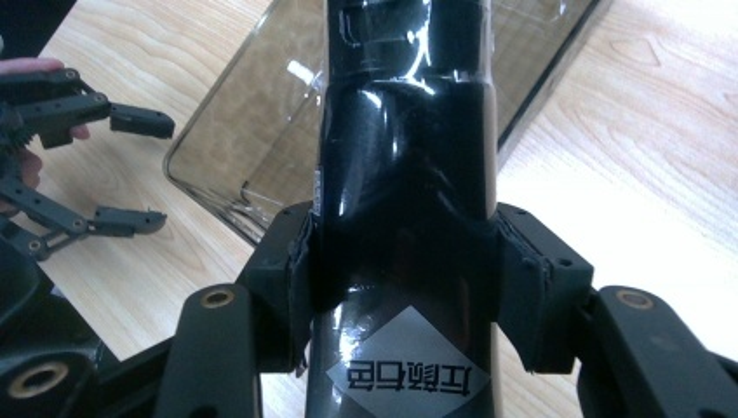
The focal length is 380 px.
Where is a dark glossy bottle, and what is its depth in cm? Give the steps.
Position in the image: (406, 286)
Edge pixels: (316, 207), (493, 210)
Span in pixels = √((493 − 316)² + (210 − 207)²) = 177 px
Actual span ≈ 3.9 cm
Depth = focal length × actual span ÷ span in pixels = 380 × 3.9 ÷ 177 = 8.4 cm
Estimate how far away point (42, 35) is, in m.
0.398
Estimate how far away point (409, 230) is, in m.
0.079
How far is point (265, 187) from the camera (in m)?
0.283
